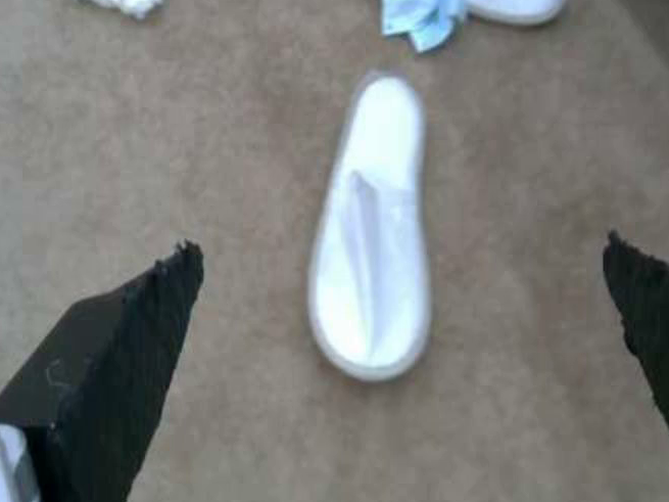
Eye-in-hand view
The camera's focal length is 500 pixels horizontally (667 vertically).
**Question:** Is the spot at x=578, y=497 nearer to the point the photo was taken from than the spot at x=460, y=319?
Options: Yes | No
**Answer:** Yes

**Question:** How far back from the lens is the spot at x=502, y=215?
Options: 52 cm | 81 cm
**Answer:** 52 cm

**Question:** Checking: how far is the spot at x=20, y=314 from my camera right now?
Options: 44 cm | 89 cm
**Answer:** 44 cm

